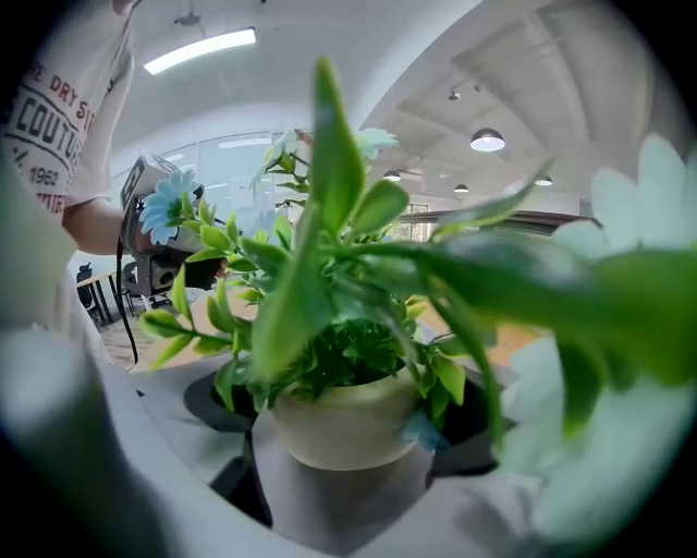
The spot at x=254, y=168 vs the spot at x=424, y=135, which is nearer the lens? Use a full sentence.
=> Checking the spot at x=254, y=168 against the spot at x=424, y=135, the one with less depth is the spot at x=254, y=168.
I want to know how far the spot at x=271, y=191 is from the camera. A rough figure will do. Use a full sentence.
=> The camera sees the spot at x=271, y=191 at a depth of 2.0 m.
Which object, the spot at x=273, y=142 or the spot at x=438, y=164, has more distance to the camera? Use a full sentence.
=> Seen from the camera, of the spot at x=273, y=142 and the spot at x=438, y=164 the further one is the spot at x=438, y=164.
Please determine how far apart the spot at x=438, y=164 and the spot at x=454, y=137 are. A rough figure will do. Use a full sentence.
=> The distance of the spot at x=438, y=164 from the spot at x=454, y=137 is about 1.4 m.
Find the depth of the spot at x=255, y=161. A rough figure will do. Use a full sentence.
=> The camera sees the spot at x=255, y=161 at a depth of 1.8 m.
What's the camera's distance to the spot at x=454, y=137? A rough figure will do. Use a full sentence.
=> From where the picture was taken, the spot at x=454, y=137 is about 3.3 m away.
